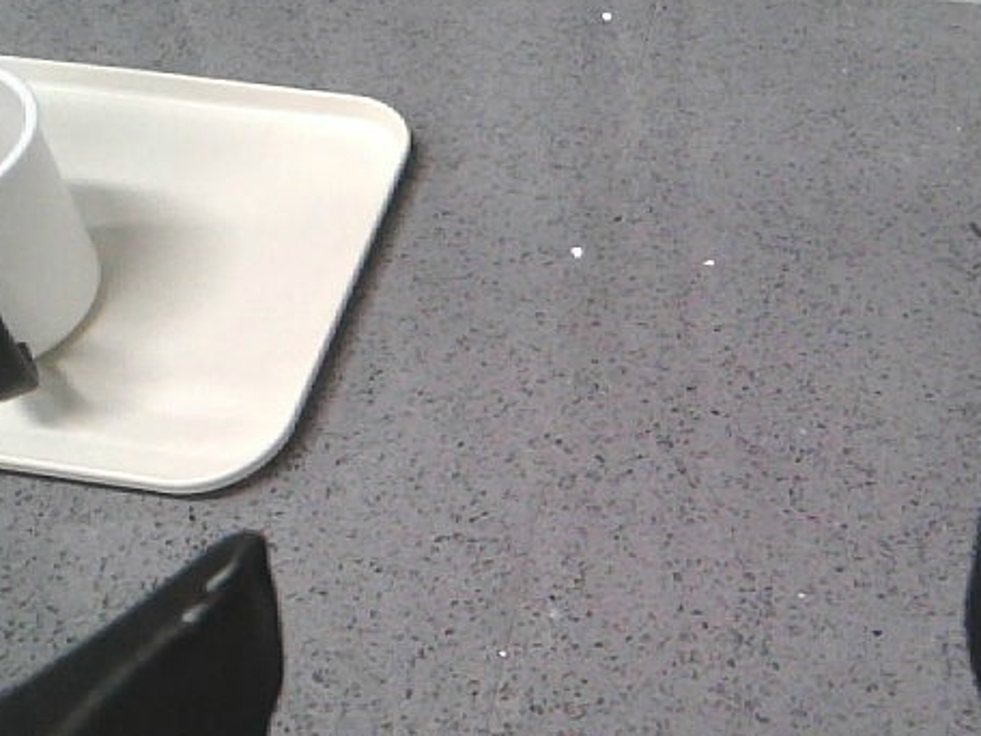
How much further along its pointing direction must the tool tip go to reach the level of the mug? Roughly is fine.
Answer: 26 cm
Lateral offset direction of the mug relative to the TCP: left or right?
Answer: left
